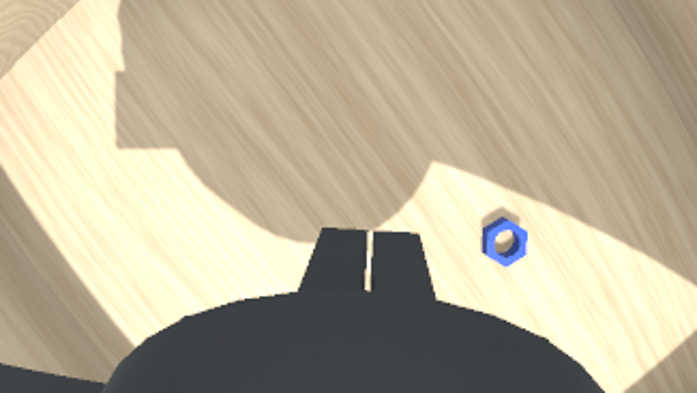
- Give me the range from the camera to the bin at x=367, y=74. Give it in cm.
- 16.3 centimetres.
- Give me the range from the camera to the nut at x=513, y=250. Give it in cm.
- 16.6 centimetres.
- Give me the range from the camera to the spot at pixel x=391, y=89. Give it in cm.
- 16.4 centimetres.
- Give me the range from the camera to the spot at pixel x=245, y=89. Give it in cm.
- 16.3 centimetres.
- Give me the range from the camera to the spot at pixel x=194, y=248. Give it in cm.
- 16.8 centimetres.
- Give me the range from the camera to the spot at pixel x=191, y=129. Give it in cm.
- 16.4 centimetres.
